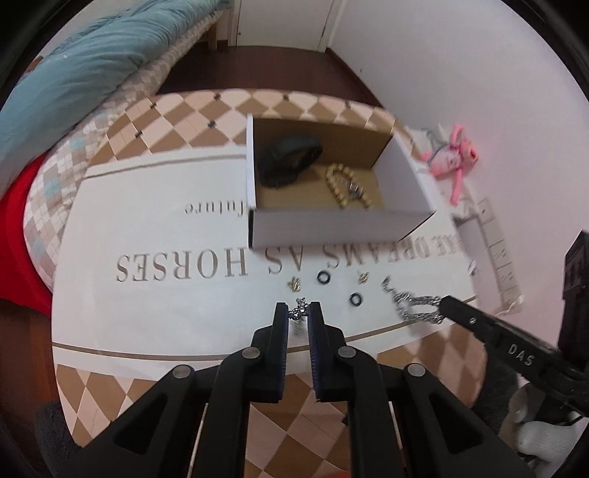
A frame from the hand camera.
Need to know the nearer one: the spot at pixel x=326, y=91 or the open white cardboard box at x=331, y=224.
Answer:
the open white cardboard box at x=331, y=224
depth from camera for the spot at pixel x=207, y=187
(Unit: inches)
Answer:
roughly 9.3 in
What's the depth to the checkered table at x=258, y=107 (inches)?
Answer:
roughly 12.2 in
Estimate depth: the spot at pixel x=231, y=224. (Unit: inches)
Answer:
roughly 8.8 in
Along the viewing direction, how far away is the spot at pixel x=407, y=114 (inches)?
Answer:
roughly 36.5 in
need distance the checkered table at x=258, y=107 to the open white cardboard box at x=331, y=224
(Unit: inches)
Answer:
roughly 10.1 in
